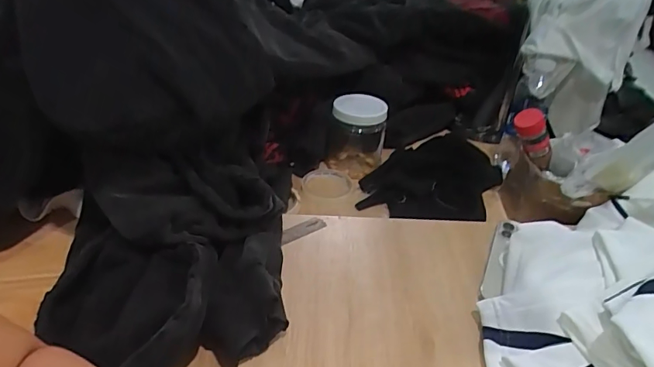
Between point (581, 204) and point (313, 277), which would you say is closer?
point (313, 277)

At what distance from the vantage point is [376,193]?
75.0 cm

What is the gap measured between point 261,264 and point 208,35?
0.896 ft

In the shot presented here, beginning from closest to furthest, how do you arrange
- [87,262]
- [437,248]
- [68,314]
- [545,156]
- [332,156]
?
[68,314], [87,262], [437,248], [545,156], [332,156]

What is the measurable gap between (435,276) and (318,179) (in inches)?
11.86

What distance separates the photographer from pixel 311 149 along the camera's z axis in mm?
815

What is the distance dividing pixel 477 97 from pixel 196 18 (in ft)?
2.204

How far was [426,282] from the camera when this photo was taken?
0.549m

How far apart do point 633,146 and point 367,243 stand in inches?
14.24

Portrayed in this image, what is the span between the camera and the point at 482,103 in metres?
1.003

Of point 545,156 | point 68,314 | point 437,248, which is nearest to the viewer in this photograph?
point 68,314

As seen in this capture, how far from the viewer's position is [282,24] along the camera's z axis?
790mm

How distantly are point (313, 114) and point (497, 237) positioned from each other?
364 millimetres

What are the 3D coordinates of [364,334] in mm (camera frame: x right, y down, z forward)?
(40, 160, 483)

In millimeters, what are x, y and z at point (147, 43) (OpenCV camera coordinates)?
(-196, -153, 498)

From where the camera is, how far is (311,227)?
0.620 m

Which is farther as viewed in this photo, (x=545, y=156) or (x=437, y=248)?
(x=545, y=156)

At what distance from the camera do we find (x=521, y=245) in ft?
1.845

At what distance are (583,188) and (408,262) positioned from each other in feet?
0.877

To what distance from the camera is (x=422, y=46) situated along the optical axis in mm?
909

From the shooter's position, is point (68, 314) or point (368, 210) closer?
point (68, 314)

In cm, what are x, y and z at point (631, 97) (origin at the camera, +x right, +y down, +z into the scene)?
(72.1, -20.2, 107.9)

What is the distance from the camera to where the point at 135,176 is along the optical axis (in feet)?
1.841
